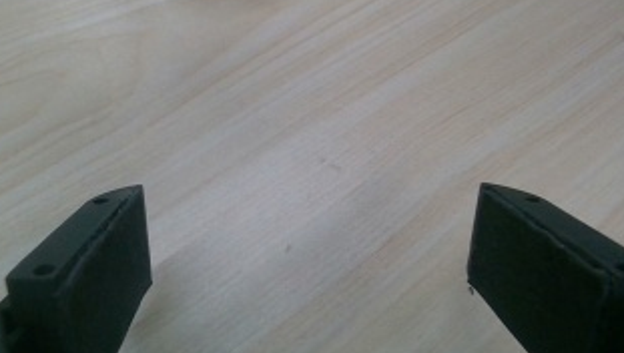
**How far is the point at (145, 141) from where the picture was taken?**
13.2 cm

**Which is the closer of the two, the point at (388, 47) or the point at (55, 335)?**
the point at (55, 335)

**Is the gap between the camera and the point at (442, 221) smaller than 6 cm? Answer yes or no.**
no

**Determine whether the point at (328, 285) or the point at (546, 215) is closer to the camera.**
the point at (546, 215)

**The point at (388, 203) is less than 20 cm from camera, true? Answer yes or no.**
yes

